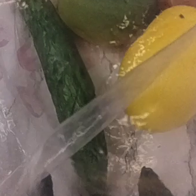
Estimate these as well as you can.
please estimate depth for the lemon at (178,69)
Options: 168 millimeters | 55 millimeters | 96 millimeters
96 millimeters
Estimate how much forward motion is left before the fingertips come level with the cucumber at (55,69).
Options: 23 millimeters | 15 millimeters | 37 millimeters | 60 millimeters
60 millimeters
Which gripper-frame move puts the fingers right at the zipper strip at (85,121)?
5 millimeters to the left, then 3 millimeters up, then 46 millimeters forward
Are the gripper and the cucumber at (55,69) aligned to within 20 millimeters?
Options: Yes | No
No
